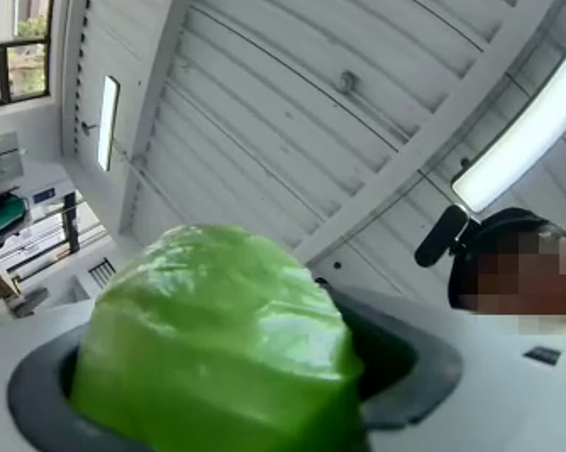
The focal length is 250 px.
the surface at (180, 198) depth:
2.58 metres
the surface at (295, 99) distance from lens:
1.53 metres
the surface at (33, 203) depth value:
3.55 metres
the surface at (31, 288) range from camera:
5.59 metres
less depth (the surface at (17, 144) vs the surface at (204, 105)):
the surface at (204, 105)
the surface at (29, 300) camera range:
5.70 metres
